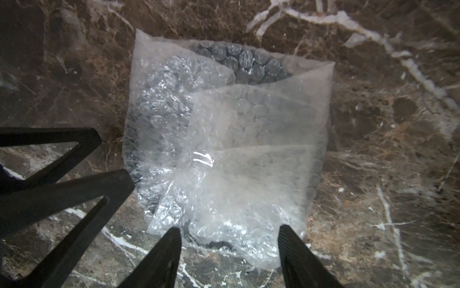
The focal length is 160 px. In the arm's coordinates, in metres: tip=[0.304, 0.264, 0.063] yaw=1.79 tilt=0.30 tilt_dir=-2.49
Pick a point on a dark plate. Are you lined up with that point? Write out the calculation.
Dark plate: at (239, 59)
Going straight down, the gripper lands at: (234, 211)
Gap right in the image ≈ 0.001 m
Gap up in the image ≈ 0.097 m
Image right, in the arm's axes = (cos(yaw), sin(yaw)) = (cos(1.79), sin(1.79)) = (-0.217, 0.976)
Image up, in the arm's axes = (-sin(yaw), cos(yaw)) = (-0.976, -0.217)
Move = gap right · image right + gap up · image up = 0.001 · (-0.217, 0.976) + 0.097 · (-0.976, -0.217) = (-0.095, -0.020) m
Target = tip + move = (0.304, 0.264) + (-0.095, -0.020) = (0.209, 0.244) m
Distance to move = √((-0.095)² + (-0.020)²) = 0.097 m
Lined up (within 0.02 m)? 0.097 ≥ 0.02, so no
